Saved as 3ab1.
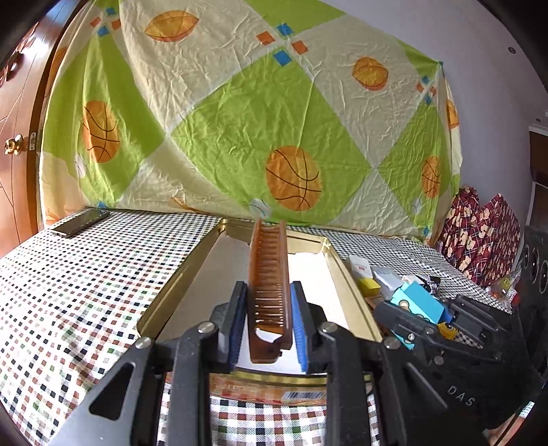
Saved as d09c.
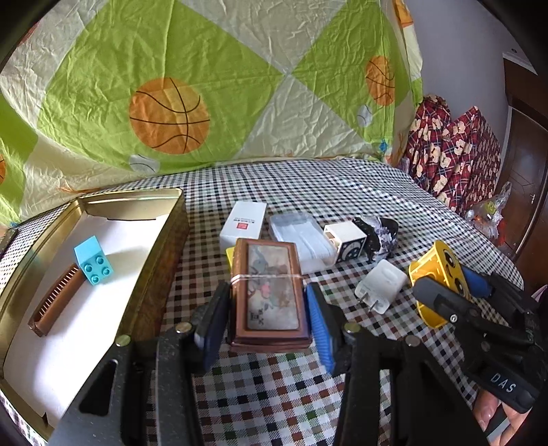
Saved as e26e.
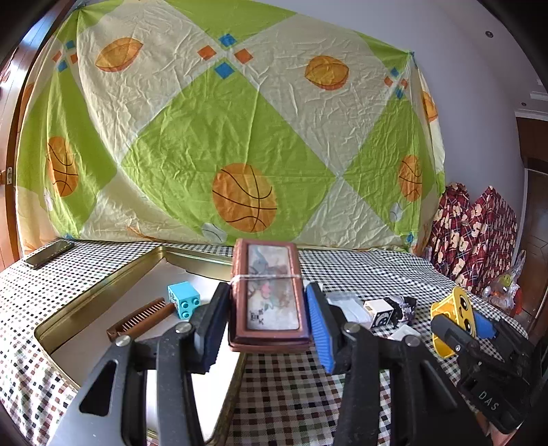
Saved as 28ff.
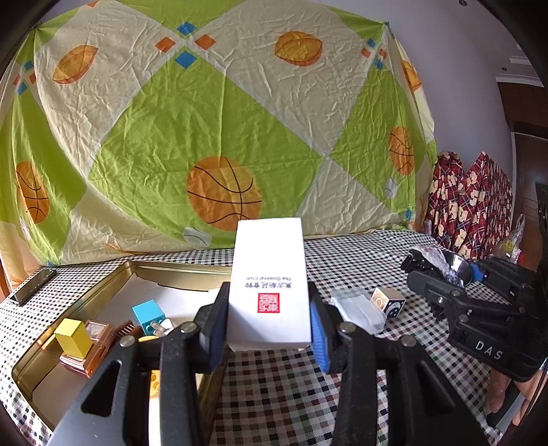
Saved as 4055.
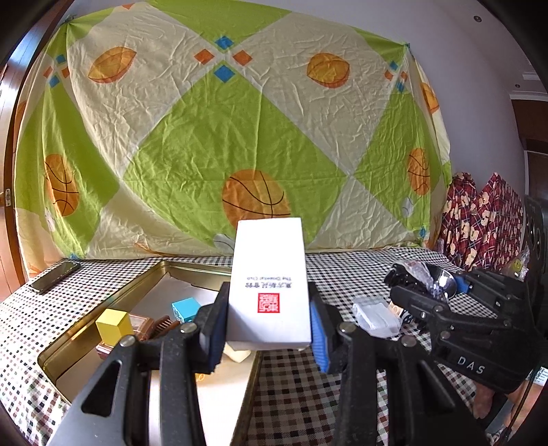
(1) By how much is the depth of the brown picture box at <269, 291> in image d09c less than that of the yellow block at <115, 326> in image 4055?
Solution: 2.7cm
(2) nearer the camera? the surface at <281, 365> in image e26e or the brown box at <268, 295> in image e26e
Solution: the brown box at <268, 295> in image e26e
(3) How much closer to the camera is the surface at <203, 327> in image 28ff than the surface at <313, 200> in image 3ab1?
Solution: 45.2cm
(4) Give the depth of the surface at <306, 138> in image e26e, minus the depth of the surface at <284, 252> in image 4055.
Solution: 35.0cm
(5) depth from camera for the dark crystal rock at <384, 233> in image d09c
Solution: approx. 21.6cm
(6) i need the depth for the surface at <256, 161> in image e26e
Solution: approx. 45.4cm
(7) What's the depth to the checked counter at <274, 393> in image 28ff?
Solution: approx. 14.9cm
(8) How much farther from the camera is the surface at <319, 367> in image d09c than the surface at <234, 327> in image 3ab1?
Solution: 4.7cm
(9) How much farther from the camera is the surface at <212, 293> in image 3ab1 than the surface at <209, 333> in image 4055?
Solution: 16.3cm
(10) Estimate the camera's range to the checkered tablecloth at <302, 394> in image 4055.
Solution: approx. 15.6cm
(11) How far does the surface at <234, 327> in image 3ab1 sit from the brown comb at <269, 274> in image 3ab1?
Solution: approx. 4.8cm
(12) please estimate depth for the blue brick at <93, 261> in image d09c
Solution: approx. 15.4cm
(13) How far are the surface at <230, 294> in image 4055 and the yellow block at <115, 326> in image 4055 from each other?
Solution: approx. 13.4cm
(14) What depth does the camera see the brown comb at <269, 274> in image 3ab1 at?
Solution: approx. 12.5cm
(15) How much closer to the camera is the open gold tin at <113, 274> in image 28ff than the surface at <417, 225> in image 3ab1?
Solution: 38.8cm
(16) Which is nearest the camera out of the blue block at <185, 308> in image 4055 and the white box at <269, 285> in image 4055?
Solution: the white box
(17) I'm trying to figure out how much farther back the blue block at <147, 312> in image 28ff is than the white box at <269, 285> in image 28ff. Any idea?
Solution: approx. 9.5cm
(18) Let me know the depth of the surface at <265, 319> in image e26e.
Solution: approx. 9.9cm
